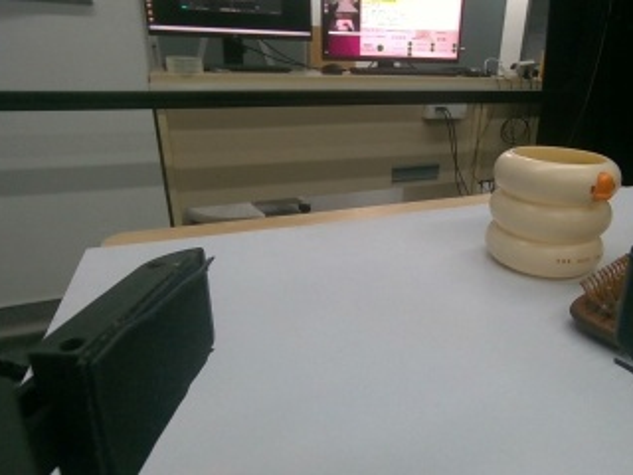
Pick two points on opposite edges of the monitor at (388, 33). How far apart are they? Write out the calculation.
Physical size ≈ 60.0 cm
Edges: (323, 33), (459, 33)
Size in pixels = 459 - 323 = 136 px
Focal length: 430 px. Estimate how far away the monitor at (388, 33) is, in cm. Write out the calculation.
Depth = focal length * physical size / size in pixels = 430 * 60.0 / 136 = 189.7 cm
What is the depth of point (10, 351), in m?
1.26
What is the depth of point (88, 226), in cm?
130.6
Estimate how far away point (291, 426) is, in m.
0.21
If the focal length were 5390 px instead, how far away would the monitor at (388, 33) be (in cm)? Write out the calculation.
Depth = focal length * physical size / size in pixels = 5390 * 60.0 / 136 = 2377.9 cm
